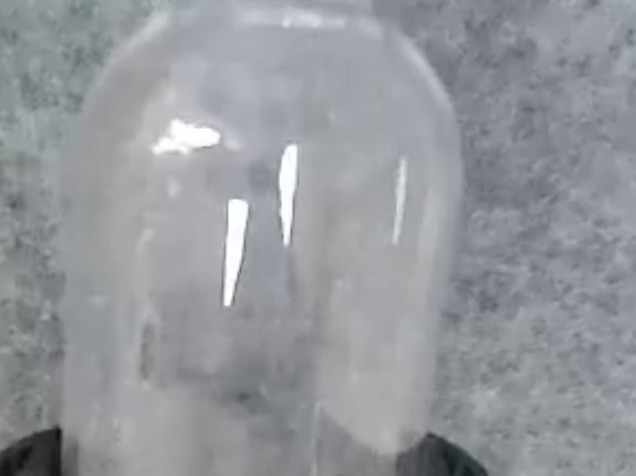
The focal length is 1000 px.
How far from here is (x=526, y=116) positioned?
0.696ft

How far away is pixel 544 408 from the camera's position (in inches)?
8.48

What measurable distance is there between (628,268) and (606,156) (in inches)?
0.98

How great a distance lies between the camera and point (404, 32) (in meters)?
0.203

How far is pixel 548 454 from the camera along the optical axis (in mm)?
216

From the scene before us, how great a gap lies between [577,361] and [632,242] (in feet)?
0.093

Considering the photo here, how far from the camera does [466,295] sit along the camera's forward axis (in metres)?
0.209

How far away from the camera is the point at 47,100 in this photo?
0.182 metres

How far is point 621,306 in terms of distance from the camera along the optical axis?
0.723 ft

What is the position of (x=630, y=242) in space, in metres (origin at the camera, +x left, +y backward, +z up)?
(-0.067, -0.221, -0.001)

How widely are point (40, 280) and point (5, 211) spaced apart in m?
0.014

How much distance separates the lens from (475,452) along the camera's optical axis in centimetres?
21.1

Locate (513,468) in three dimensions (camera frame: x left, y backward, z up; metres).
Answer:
(-0.041, -0.214, -0.049)

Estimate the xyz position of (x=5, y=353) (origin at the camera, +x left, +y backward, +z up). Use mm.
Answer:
(58, -181, -21)

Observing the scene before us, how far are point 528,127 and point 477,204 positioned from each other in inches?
0.77

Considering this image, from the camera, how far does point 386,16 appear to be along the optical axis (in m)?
0.202
